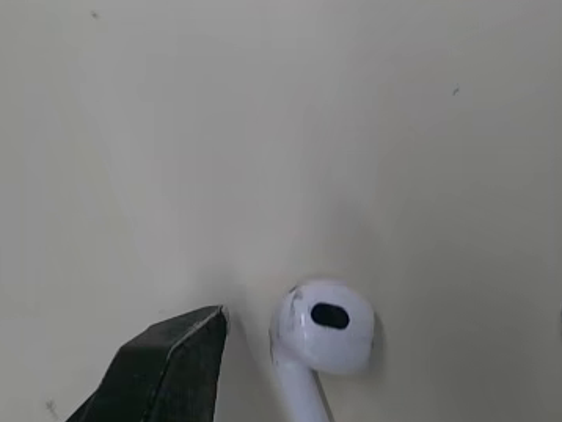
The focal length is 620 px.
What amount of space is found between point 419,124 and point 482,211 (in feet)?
0.058

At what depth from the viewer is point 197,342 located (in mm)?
85

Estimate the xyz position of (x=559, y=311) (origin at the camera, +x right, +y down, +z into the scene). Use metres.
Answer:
(0.048, 0.017, 0.100)

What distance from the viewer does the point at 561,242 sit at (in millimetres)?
100

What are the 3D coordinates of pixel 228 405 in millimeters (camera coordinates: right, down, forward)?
(-9, 33, 103)

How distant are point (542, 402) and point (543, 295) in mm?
19

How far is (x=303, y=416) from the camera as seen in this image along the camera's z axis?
100 millimetres

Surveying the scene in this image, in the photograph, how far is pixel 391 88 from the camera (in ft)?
0.331

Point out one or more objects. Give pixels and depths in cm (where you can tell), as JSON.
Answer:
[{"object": "cream table", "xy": [504, 69]}, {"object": "small glossy white plastic earbud", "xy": [321, 338], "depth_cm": 9.6}]

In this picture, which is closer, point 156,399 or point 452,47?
point 156,399

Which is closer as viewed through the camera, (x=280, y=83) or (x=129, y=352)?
(x=129, y=352)

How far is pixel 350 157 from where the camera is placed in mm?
102

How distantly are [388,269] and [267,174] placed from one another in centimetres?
2.5

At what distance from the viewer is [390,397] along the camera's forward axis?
0.102 meters

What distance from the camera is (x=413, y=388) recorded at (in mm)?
102

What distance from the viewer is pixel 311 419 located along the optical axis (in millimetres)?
100
